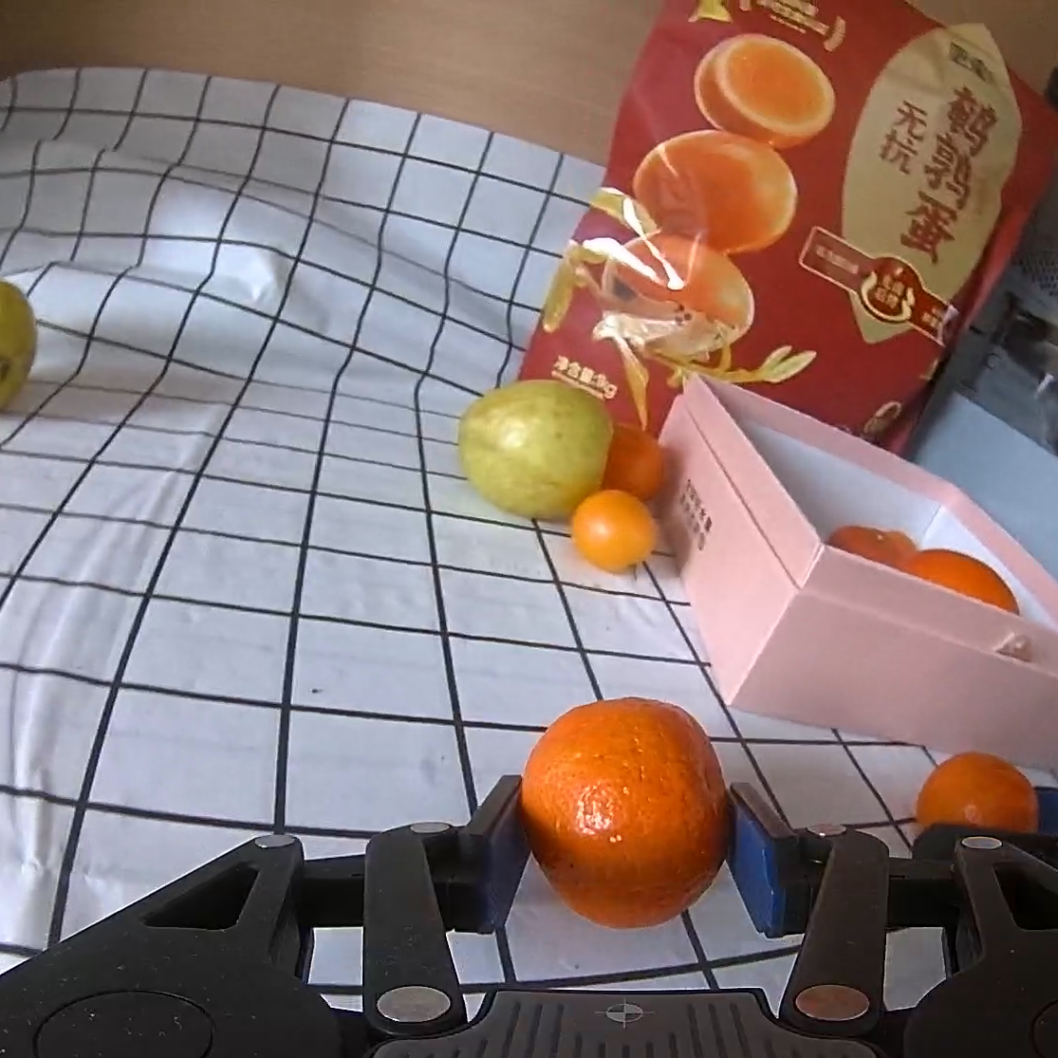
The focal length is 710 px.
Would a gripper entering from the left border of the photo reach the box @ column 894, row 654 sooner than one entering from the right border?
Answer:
No.
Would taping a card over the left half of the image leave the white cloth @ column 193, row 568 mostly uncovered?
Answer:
No.
